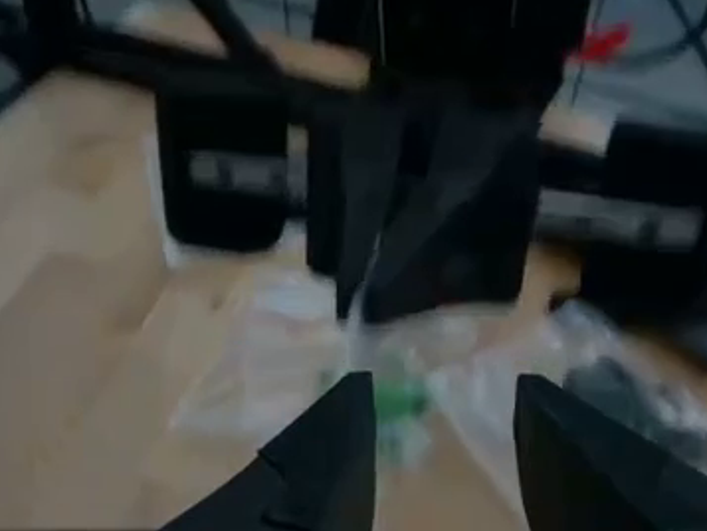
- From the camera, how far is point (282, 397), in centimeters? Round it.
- 39 cm
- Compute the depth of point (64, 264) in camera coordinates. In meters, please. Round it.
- 0.44 m
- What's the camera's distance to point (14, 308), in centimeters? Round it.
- 41 cm
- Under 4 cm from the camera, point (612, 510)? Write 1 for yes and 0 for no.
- 0
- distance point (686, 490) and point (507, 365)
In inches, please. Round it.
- 15 in
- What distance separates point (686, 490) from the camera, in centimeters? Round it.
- 6 cm
